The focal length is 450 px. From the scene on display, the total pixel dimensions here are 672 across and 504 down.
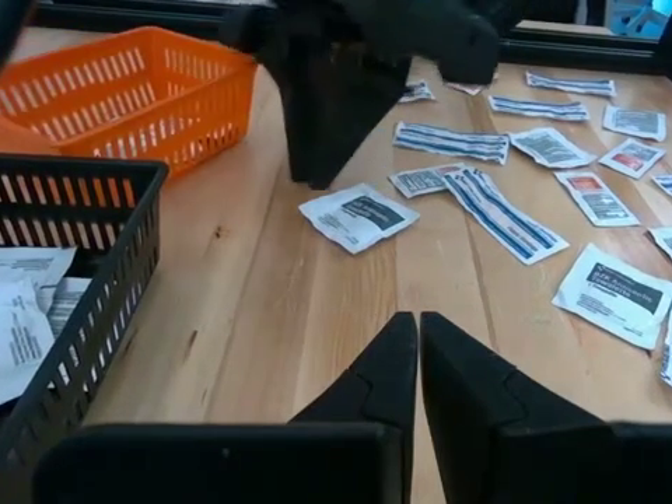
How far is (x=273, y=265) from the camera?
0.248m

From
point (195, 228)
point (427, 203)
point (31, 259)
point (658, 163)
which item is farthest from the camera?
point (658, 163)

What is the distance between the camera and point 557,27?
0.531m

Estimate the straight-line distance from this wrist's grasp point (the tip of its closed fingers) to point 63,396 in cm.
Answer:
11.9

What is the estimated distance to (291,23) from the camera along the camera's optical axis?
0.241 meters

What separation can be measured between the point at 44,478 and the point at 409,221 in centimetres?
25.1

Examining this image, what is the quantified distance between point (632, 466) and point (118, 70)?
0.398 metres

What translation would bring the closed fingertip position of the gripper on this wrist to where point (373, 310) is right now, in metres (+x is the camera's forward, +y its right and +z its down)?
(0.116, -0.002, 0.009)

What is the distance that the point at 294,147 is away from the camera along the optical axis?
0.876 feet

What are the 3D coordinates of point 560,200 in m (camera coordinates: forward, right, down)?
(0.297, 0.154, -0.035)

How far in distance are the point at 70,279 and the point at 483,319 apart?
0.655ft

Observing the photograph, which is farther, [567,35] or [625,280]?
[567,35]

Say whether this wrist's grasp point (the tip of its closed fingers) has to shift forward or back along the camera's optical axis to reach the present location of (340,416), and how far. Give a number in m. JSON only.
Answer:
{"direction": "back", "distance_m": 0.048}

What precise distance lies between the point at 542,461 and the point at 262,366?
0.551 ft

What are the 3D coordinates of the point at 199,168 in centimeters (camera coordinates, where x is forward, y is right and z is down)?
(31.8, -9.2, -5.7)

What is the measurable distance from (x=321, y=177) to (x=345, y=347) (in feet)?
0.357

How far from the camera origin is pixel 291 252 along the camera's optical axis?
10.09 inches

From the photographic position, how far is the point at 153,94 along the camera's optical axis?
37.4 cm

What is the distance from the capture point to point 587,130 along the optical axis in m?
0.377

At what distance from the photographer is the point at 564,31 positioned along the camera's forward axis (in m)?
0.521

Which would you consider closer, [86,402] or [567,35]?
[86,402]

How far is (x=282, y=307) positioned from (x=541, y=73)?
413mm

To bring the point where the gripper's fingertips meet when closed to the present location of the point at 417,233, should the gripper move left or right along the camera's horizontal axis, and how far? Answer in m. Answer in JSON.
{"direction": "right", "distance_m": 0.029}

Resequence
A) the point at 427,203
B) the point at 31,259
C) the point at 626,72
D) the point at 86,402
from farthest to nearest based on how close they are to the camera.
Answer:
the point at 626,72 → the point at 427,203 → the point at 31,259 → the point at 86,402

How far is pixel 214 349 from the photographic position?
208mm

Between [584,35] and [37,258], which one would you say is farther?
[584,35]

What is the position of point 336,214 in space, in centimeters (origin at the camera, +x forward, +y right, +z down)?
(27.9, 0.1, -2.3)
